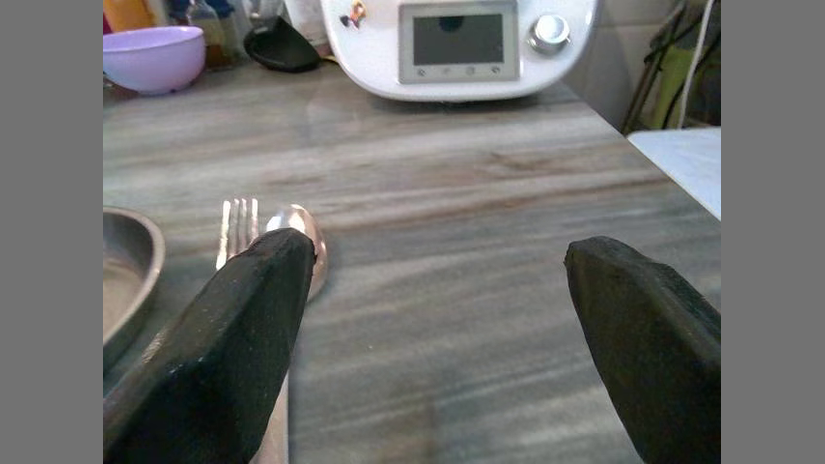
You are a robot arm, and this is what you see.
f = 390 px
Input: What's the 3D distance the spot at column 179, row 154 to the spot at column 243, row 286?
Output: Best guess: 36.9 centimetres.
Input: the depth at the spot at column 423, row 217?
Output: 26.9 centimetres, roughly.
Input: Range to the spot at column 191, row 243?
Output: 25.7 centimetres from the camera.
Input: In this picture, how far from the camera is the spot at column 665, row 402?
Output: I'd estimate 6.5 centimetres.
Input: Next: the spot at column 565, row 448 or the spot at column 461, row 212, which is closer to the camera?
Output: The spot at column 565, row 448 sits closer.
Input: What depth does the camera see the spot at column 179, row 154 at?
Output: Close to 37.4 centimetres.
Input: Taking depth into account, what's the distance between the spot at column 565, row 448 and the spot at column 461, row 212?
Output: Around 15.6 centimetres, point to point.
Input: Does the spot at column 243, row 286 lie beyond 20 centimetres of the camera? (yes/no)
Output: no
